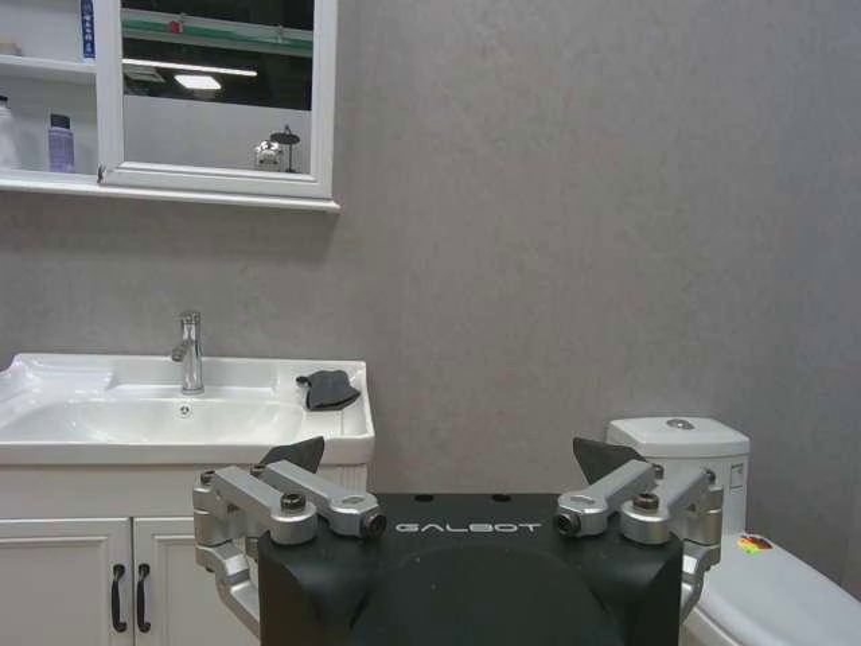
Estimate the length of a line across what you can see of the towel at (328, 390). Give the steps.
Actual span ≈ 10.5 cm
Edge pixels: (305, 397), (350, 384)
Apparent span = √((350 - 305)² + (397 - 384)²) = 47 px
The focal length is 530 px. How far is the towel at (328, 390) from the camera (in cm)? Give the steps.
Distance = focal length · actual span / apparent span = 530 · 10.5 / 47 = 118.4 cm
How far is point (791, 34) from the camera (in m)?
1.405
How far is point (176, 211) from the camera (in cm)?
122.5
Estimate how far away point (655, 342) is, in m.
1.471
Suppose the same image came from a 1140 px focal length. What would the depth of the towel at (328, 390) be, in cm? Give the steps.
Distance = focal length · actual span / apparent span = 1140 · 10.5 / 47 = 254.7 cm
